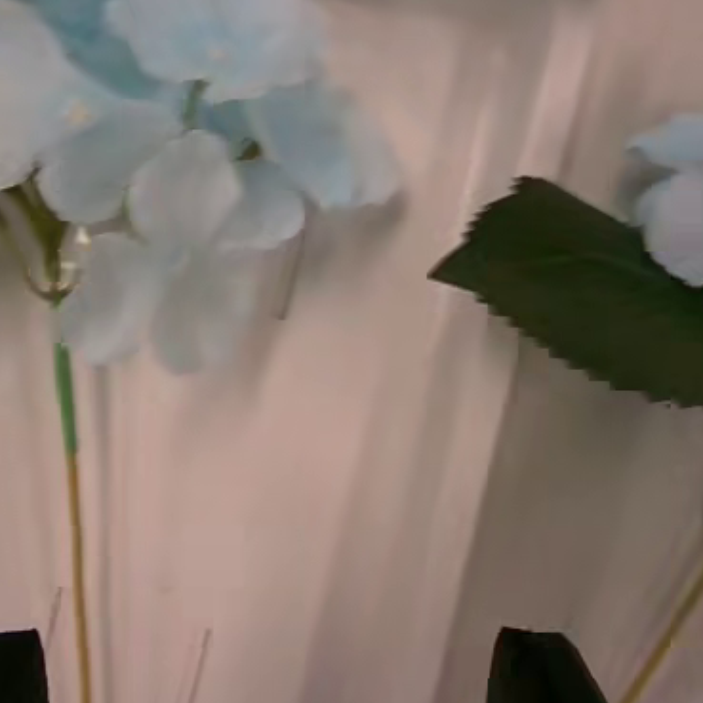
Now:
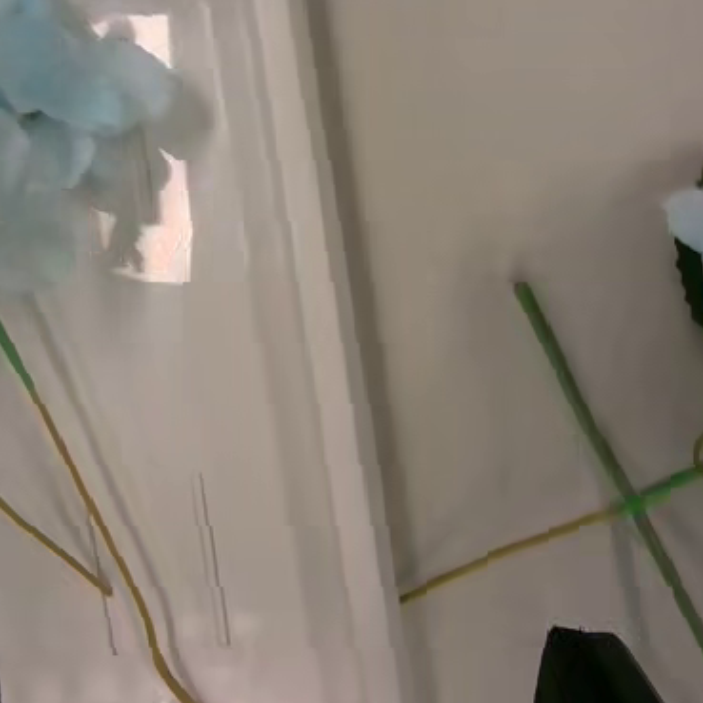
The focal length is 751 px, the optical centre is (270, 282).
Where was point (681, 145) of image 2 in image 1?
out of view
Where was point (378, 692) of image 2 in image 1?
out of view
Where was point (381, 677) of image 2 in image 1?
out of view
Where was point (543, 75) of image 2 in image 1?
out of view
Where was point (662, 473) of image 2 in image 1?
out of view
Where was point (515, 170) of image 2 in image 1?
out of view
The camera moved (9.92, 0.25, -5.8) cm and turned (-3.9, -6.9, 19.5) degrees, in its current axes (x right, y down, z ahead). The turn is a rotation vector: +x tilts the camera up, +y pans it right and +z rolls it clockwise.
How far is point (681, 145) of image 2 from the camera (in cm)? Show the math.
In image 1: out of view, so can't triangulate
Estimated depth: about 27.8 cm
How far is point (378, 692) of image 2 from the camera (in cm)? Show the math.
In image 1: out of view, so can't triangulate
Estimated depth: about 27.2 cm
